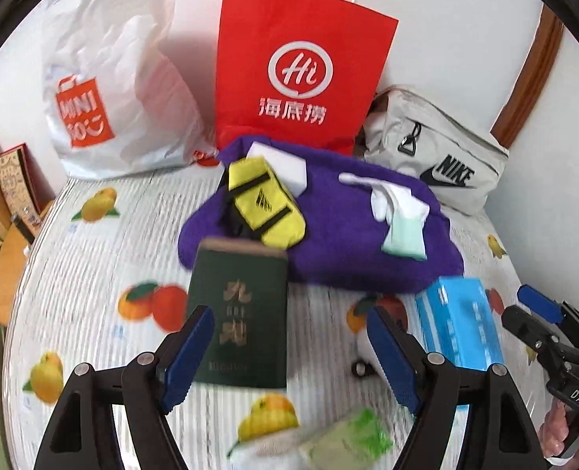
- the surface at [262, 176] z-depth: 267 millimetres
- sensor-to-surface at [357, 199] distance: 361 millimetres
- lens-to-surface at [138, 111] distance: 214 millimetres
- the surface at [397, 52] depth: 342 millimetres
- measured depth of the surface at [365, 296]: 267 millimetres
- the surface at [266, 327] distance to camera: 166 millimetres
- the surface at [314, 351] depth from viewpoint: 219 millimetres
